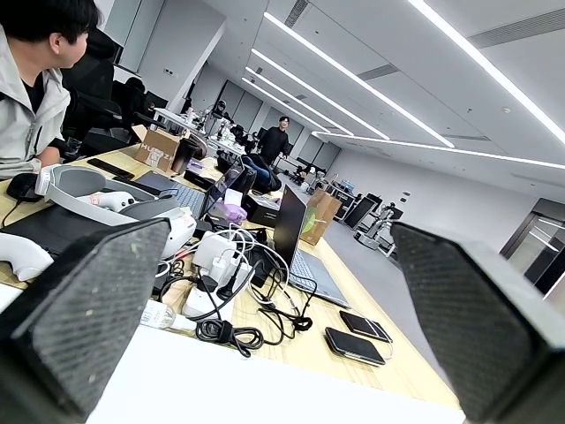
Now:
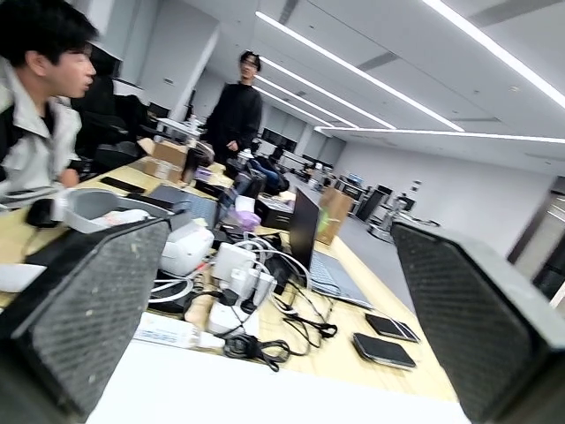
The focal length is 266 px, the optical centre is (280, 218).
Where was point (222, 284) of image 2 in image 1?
[201, 272]
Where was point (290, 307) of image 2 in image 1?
[268, 299]
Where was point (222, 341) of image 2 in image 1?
[195, 324]
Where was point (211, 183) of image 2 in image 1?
[202, 175]
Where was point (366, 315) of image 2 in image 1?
[341, 313]
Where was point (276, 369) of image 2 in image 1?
[247, 355]
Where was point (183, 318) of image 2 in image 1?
[158, 300]
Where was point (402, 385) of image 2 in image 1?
[368, 379]
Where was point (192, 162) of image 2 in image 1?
[185, 152]
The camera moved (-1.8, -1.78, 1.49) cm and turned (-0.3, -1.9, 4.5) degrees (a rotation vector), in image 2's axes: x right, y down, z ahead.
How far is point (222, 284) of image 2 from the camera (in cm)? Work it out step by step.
Same point in image 1: (201, 272)
Lens distortion: small
Without the rotation = (201, 272) rotated by (0.3, 1.9, -4.5) degrees = (215, 276)
Parallax in y = 276 - 284 = -8 px, too small to triangulate
Estimated depth: about 56.7 cm
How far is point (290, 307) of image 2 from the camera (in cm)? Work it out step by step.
Same point in image 1: (268, 299)
Lens distortion: small
Without the rotation = (268, 299) rotated by (0.3, 1.9, -4.5) degrees = (283, 298)
Parallax in y = 298 - 307 = -9 px, too small to triangulate
Estimated depth: about 63.8 cm
